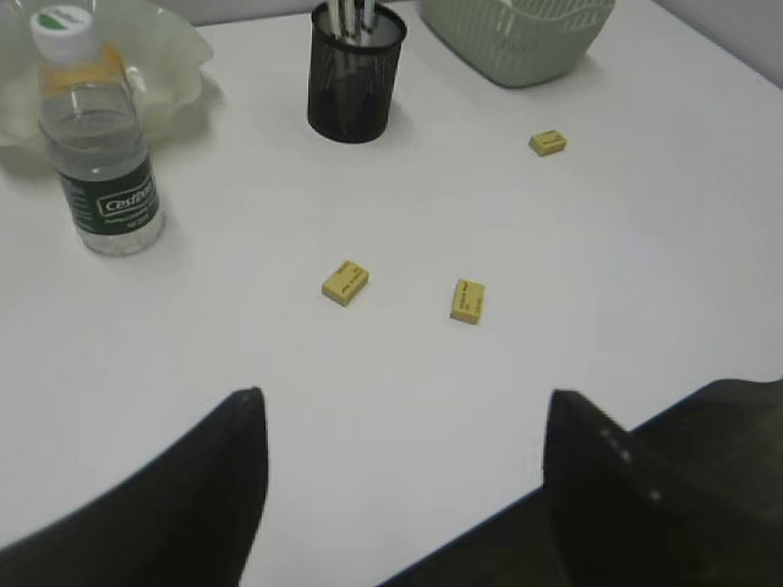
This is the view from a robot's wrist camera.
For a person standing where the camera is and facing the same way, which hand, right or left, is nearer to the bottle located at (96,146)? left
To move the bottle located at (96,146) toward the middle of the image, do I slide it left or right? right
